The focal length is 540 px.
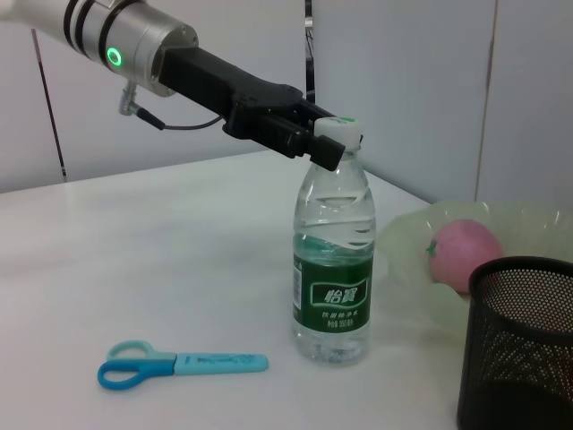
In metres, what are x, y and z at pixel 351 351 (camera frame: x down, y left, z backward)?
(0.101, -0.044, -0.405)

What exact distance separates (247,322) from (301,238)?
0.130 meters

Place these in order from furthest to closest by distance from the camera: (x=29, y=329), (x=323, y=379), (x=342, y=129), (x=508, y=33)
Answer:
(x=508, y=33) > (x=29, y=329) > (x=323, y=379) > (x=342, y=129)

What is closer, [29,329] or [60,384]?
[60,384]

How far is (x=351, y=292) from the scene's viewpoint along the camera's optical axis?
1.244ft

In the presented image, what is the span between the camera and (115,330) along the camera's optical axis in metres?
0.460

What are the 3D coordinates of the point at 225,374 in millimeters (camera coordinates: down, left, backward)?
(117, 50, -404)

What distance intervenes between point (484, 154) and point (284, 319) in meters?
0.296

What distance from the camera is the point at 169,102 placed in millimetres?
841

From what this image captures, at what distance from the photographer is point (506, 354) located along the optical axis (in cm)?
28.9

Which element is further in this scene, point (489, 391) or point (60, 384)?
point (60, 384)

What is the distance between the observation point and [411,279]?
48.4 centimetres

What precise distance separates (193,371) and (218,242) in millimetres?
226

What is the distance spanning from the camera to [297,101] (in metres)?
0.378

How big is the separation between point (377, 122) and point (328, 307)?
448mm

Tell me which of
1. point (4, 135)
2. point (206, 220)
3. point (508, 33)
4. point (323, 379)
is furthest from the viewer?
point (4, 135)

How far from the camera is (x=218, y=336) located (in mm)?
447

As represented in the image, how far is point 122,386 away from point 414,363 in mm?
214

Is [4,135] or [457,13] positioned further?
[4,135]

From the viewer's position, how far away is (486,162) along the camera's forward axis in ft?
1.949

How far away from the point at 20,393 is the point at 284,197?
1.372 ft

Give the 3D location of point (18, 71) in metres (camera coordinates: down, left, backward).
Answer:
(-0.197, 0.373, -0.745)

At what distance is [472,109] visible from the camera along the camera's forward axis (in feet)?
1.954
